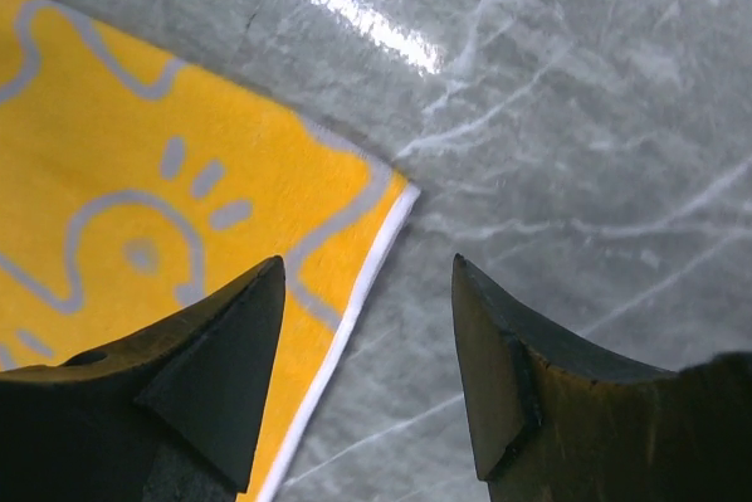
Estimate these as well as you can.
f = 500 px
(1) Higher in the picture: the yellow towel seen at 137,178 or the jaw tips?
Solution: In the picture, the yellow towel seen at 137,178 appears higher than the jaw tips.
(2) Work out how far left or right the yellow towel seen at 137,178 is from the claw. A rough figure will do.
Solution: Roughly 11 cm left for the yellow towel seen at 137,178.
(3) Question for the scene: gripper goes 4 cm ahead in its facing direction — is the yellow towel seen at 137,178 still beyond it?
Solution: yes
